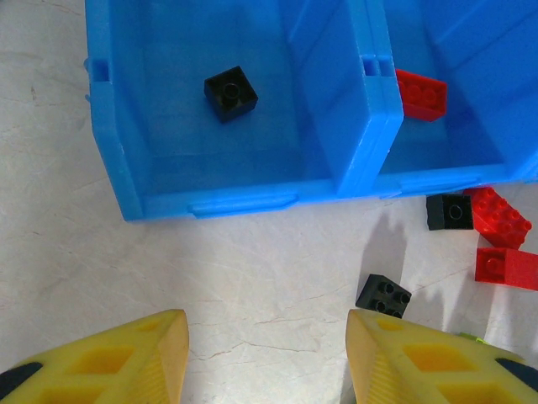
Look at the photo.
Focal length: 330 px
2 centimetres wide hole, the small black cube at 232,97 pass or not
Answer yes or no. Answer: No.
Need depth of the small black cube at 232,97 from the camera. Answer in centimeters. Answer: 25.8
